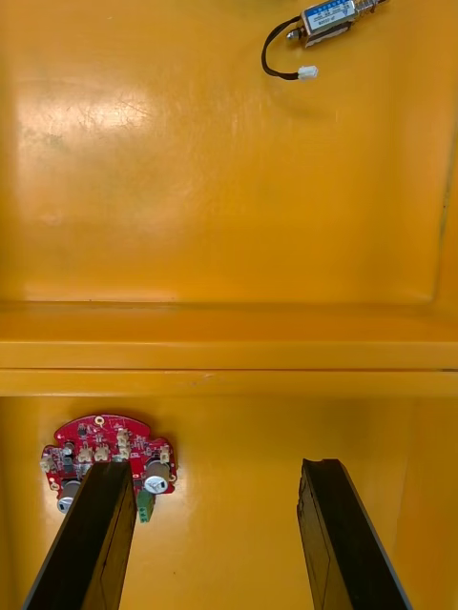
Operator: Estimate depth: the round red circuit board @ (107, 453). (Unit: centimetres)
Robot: From the viewpoint of this photo, the round red circuit board @ (107, 453) is 25.3 cm away.
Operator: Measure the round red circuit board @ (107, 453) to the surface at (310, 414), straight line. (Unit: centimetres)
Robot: The actual distance between the round red circuit board @ (107, 453) and the surface at (310, 414) is close to 14.4 cm.
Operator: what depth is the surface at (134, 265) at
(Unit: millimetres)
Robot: The distance from the camera to the surface at (134, 265) is 243 mm.
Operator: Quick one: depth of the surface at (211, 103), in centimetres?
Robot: The camera is separated from the surface at (211, 103) by 22.4 cm.
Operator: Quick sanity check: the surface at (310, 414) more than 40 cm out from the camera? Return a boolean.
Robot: false
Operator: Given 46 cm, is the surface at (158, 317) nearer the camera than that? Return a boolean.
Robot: true
